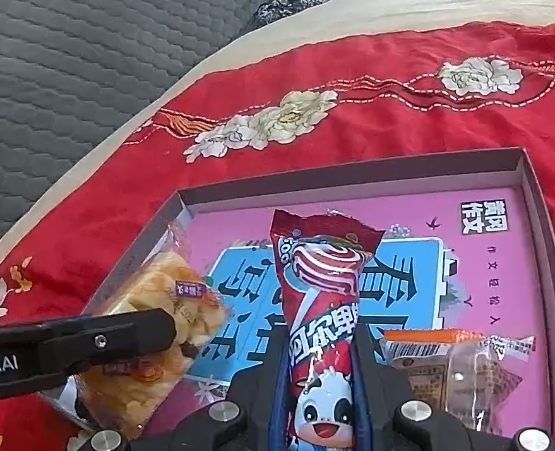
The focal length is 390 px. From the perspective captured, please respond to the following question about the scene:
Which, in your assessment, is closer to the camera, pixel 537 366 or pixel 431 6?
pixel 537 366

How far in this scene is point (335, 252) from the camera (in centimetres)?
12.4

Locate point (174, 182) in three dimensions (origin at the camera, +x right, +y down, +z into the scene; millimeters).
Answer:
(-119, -49, 437)

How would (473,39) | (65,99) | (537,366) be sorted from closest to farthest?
1. (537,366)
2. (473,39)
3. (65,99)

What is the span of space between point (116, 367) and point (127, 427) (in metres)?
0.027

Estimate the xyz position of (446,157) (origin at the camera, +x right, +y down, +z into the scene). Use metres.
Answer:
(0.114, -0.047, 0.244)

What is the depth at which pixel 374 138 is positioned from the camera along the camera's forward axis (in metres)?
0.334

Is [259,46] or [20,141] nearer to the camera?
[20,141]

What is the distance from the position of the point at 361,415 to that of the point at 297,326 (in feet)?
0.110

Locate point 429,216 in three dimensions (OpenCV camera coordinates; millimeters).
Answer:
(101, -6, 246)

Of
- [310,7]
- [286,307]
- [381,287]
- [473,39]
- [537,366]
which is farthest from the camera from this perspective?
[310,7]

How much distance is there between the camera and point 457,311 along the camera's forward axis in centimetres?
18.3

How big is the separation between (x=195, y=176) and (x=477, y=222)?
0.984ft

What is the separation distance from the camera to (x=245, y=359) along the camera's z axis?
0.700 ft

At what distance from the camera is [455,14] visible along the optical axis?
0.577 m

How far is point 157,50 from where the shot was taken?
0.903 metres

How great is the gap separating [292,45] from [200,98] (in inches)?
9.50

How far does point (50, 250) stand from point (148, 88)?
1.987 ft

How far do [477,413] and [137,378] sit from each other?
0.442 feet

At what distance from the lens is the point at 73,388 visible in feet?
0.773

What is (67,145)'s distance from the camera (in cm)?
71.3

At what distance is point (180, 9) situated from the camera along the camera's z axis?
3.168 feet

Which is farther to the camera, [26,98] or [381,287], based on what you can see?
[26,98]
